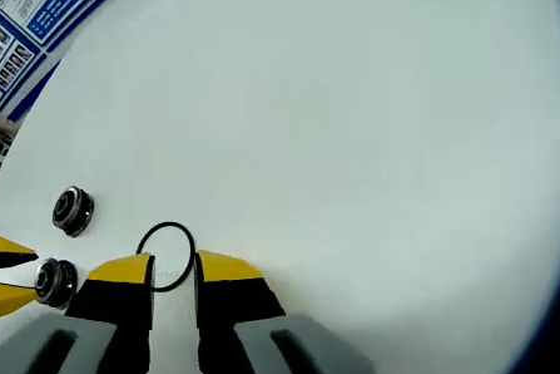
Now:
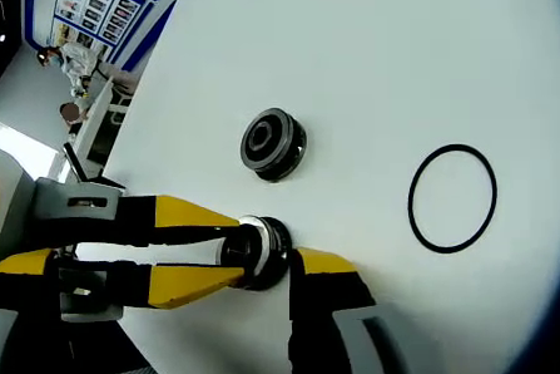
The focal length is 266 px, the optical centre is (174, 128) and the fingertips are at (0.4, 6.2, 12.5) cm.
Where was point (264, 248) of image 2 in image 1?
[55, 280]
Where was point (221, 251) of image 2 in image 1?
[37, 279]
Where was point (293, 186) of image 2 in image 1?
[82, 240]
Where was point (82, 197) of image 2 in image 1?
out of view
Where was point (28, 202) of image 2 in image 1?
out of view
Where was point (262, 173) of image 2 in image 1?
[64, 230]
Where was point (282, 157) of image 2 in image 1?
[72, 220]
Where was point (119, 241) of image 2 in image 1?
out of view
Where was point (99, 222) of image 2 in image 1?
out of view
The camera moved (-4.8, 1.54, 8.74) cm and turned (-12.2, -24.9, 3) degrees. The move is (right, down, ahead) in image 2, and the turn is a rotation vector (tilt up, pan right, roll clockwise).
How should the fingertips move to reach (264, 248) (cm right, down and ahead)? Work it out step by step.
Match in image 1: (55, 280)
Lens distortion: too large to triangulate
Estimated depth ~ 11.8 cm
Right of the camera ~ 4.5 cm
Down from the camera ~ 6.0 cm
From the fingertips = (right, down, depth) - fingertips = (4.5, 6.0, 11.8) - (0.4, 6.2, 12.5) = (4.1, -0.2, -0.7) cm
If I closed now, would that point be between the fingertips? maybe
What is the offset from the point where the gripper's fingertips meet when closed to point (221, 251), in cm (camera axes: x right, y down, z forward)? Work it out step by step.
Match in image 1: (37, 279)
Lens distortion: too large to triangulate
Estimated depth ~ 14.3 cm
Right of the camera ~ 2.8 cm
Down from the camera ~ 7.2 cm
From the fingertips = (right, down, depth) - fingertips = (2.8, 7.2, 14.3) - (0.4, 6.2, 12.5) = (2.4, 1.0, 1.8) cm
If I closed now, would that point be between the fingertips? no
